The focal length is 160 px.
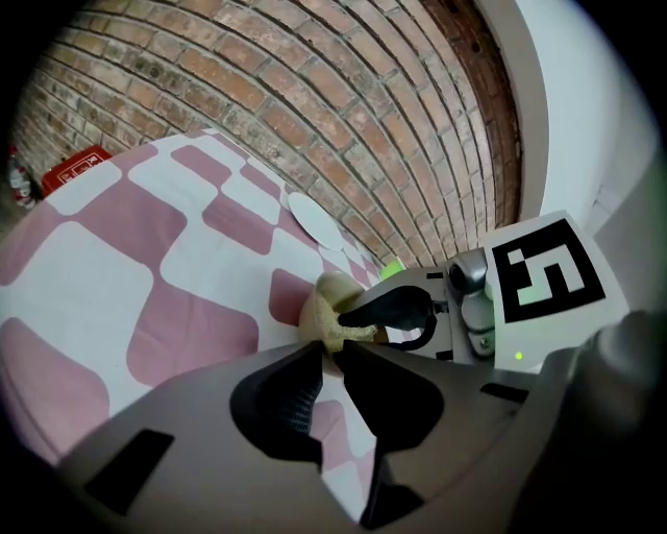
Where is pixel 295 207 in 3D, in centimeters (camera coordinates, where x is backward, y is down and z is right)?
(-29.6, -11.6, -7.5)

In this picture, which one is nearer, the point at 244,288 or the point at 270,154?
the point at 244,288

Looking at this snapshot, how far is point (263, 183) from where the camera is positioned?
258 millimetres

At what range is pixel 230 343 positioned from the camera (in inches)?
3.82

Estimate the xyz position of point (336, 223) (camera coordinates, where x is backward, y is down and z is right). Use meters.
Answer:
(-0.462, -0.125, 0.007)

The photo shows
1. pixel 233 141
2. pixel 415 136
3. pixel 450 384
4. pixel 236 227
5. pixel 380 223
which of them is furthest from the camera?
pixel 380 223

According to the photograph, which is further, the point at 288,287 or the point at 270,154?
the point at 270,154

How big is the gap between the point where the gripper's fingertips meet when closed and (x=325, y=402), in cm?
7.9

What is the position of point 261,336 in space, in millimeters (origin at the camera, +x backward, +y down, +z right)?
(-119, 59, -61)

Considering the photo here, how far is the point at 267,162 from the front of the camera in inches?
12.12

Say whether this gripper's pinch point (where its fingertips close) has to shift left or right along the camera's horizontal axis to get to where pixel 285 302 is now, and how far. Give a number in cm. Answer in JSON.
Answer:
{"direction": "left", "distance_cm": 5.9}

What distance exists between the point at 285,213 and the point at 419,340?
0.26 m

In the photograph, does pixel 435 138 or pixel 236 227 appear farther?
pixel 435 138

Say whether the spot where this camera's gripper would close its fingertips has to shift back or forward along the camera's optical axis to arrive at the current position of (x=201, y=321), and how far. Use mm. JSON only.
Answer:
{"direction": "back", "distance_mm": 21}

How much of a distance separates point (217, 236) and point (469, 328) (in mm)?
222

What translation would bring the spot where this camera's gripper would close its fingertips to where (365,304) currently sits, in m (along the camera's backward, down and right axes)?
(-0.045, -0.014, 0.024)

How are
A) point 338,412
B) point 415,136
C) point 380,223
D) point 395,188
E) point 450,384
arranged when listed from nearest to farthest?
point 450,384, point 338,412, point 415,136, point 395,188, point 380,223

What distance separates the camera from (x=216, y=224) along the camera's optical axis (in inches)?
5.47

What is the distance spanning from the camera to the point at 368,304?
15.4 centimetres

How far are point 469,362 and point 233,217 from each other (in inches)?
9.95

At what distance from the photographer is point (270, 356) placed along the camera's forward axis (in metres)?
0.07

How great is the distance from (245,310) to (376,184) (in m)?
0.41

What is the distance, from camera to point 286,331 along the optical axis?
0.14 m

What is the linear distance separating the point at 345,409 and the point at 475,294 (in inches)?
6.38

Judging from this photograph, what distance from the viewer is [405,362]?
0.200 feet

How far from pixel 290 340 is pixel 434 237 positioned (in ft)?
2.08

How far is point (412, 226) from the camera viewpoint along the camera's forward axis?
1.668 feet
